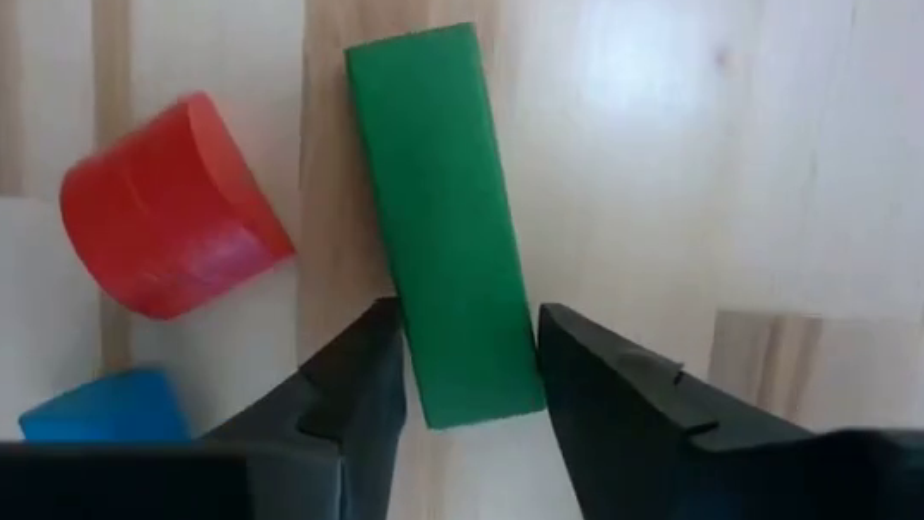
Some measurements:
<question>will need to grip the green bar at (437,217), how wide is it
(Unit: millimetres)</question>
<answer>about 24 millimetres</answer>
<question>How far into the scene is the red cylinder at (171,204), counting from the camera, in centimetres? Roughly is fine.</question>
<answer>about 10 centimetres</answer>
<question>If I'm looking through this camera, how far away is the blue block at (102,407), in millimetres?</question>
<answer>about 109 millimetres</answer>
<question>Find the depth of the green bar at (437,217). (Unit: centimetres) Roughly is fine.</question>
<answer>about 10 centimetres</answer>
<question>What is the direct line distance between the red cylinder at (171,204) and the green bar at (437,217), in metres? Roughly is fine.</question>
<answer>about 0.05 metres</answer>
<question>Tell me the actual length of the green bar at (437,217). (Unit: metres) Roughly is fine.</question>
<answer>about 0.07 metres</answer>
